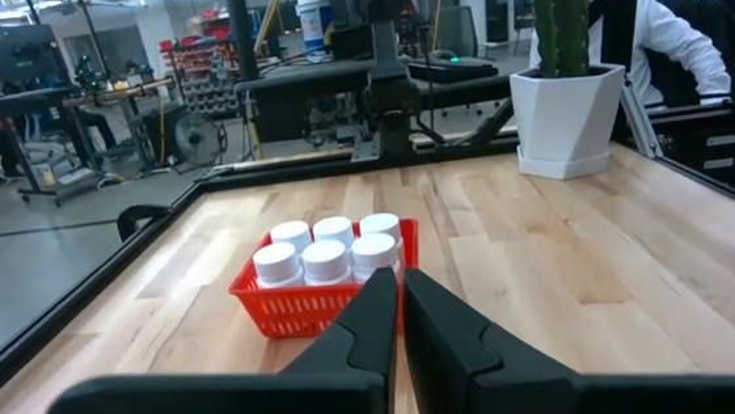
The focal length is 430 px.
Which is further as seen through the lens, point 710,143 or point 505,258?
point 710,143

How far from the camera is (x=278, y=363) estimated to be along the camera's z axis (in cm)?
32.3

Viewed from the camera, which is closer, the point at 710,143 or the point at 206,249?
the point at 206,249

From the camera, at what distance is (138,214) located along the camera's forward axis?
620 mm

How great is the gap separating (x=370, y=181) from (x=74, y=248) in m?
2.474

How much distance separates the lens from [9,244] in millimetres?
2577

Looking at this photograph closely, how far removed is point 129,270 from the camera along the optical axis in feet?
1.640

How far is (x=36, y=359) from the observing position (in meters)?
0.373

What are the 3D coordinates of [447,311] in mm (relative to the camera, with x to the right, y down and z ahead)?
(15, 20, 80)

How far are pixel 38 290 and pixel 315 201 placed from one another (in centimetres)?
214.5

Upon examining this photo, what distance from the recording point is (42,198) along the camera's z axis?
10.801 feet

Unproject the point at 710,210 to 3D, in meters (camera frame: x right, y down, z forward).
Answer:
(0.357, 0.003, 0.442)

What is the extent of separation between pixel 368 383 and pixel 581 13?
2.013 feet

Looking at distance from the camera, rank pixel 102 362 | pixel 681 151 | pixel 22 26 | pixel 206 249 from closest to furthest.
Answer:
pixel 102 362 → pixel 206 249 → pixel 681 151 → pixel 22 26

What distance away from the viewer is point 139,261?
1.696 ft

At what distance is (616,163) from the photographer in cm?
57.8

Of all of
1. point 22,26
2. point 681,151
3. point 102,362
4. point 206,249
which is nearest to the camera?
point 102,362

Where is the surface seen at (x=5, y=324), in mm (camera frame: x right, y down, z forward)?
(-1584, 513, 1804)

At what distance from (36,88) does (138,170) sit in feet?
2.924

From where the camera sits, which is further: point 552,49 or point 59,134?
point 59,134

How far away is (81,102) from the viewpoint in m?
3.210

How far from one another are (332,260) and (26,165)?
3791 millimetres

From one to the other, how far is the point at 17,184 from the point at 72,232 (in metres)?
1.245
